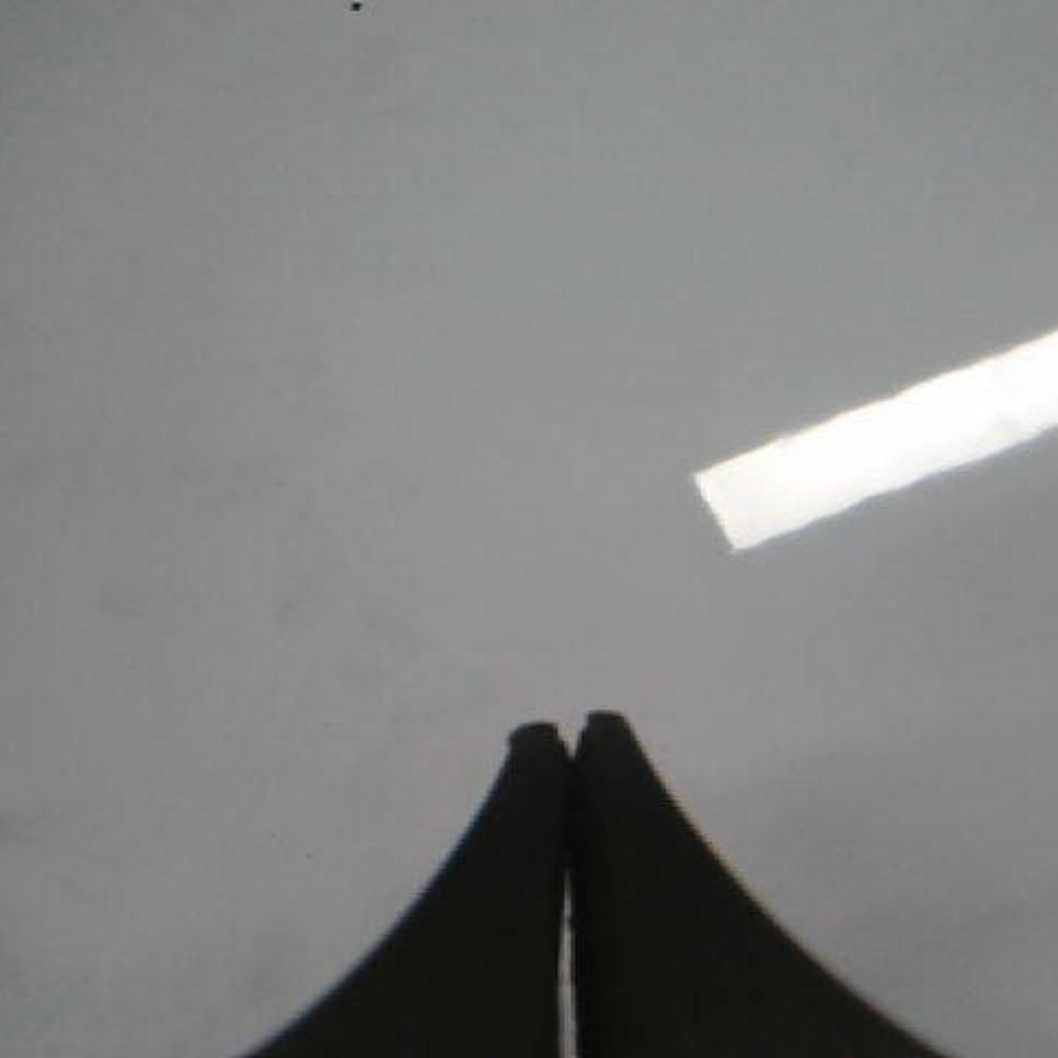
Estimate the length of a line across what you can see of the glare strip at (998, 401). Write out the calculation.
True size ≈ 2.4 cm
Edges: (982, 359), (1016, 445)
Size in the image = sqrt((1016 - 982)^2 + (445 - 359)^2) = 92 px
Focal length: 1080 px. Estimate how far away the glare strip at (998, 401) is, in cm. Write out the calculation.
Distance from the camera = focal length * true size / size in the image = 1080 * 2.4 / 92 = 28.2 cm
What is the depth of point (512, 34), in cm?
39.3
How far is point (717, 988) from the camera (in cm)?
6.8
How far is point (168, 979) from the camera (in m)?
0.302
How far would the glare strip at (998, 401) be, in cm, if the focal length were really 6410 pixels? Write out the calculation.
Distance from the camera = focal length * true size / size in the image = 6410 * 2.4 / 92 = 167.2 cm
